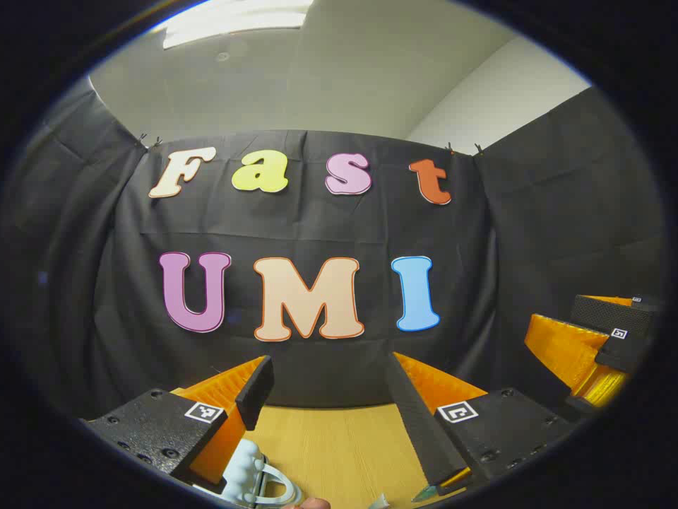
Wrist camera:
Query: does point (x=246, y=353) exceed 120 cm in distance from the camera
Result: no
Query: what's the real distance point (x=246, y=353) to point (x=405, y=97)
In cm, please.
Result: roughly 266 cm
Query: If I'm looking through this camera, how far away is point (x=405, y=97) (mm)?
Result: roughly 1737 mm
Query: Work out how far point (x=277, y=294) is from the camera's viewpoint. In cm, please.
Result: roughly 67 cm
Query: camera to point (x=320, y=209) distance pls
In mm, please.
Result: roughly 785 mm
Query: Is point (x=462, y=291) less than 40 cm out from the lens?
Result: no
